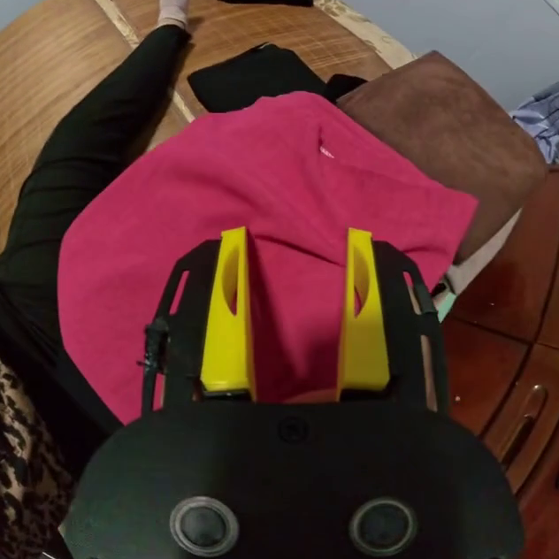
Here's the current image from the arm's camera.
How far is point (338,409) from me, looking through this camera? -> 5.2 cm.
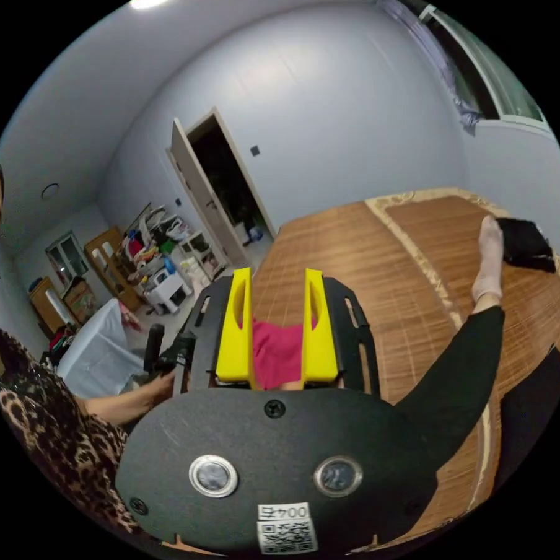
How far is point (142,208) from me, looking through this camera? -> 271.6 cm.
